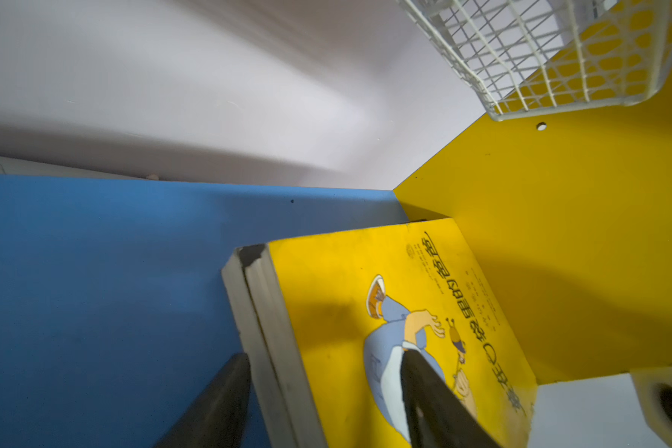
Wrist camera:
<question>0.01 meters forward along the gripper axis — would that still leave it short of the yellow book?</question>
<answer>Yes</answer>
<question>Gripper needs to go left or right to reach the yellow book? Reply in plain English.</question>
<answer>The yellow book is positioned to the gripper's right.</answer>
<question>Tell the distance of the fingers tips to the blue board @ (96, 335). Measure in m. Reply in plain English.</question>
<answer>The Euclidean distance from the gripper fingertips to the blue board is 0.077 meters.</answer>
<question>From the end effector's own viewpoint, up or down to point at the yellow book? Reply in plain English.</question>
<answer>In the wrist camera image, pointing straight at the yellow book requires the gripper to move up.</answer>
